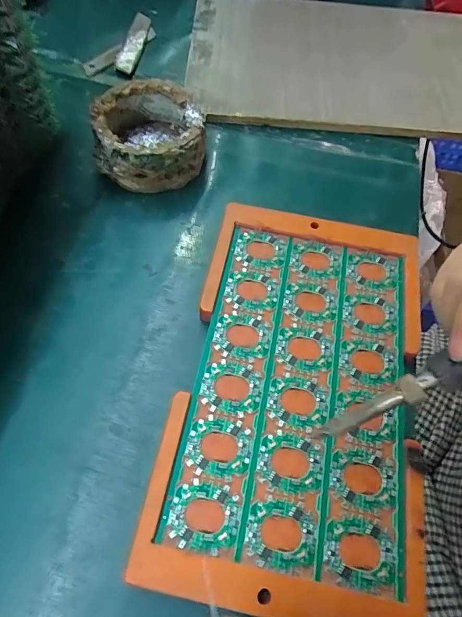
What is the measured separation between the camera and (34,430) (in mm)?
236

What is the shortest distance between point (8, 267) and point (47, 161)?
97mm

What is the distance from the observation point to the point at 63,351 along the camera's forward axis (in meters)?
0.258

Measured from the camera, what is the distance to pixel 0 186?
0.285 m

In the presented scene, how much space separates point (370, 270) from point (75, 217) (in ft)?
0.716

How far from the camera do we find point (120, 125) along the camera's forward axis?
0.343 meters

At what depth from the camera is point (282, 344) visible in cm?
25.7

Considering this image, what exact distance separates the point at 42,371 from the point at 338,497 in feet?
0.605

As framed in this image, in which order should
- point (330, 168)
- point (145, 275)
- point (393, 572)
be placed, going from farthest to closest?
point (330, 168)
point (145, 275)
point (393, 572)

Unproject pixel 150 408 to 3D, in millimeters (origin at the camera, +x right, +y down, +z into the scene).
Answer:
(-48, 60, 246)

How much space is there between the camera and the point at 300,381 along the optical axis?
0.245 m

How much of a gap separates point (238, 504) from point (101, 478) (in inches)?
2.98

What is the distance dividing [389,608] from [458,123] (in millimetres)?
374

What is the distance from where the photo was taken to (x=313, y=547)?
0.671 ft

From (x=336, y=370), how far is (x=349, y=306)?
4.7 cm

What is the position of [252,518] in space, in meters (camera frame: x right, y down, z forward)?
(0.011, 0.106, 0.210)

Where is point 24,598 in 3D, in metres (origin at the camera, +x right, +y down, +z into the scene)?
(-0.099, 0.138, 0.197)

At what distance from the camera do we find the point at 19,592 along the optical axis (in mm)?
199

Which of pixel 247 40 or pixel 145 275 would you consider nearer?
pixel 145 275

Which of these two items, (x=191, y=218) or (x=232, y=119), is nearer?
(x=191, y=218)

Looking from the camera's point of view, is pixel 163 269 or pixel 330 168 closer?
pixel 163 269

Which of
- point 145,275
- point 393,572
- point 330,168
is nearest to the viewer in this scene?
point 393,572

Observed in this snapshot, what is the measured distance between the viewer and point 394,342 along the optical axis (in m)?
0.262
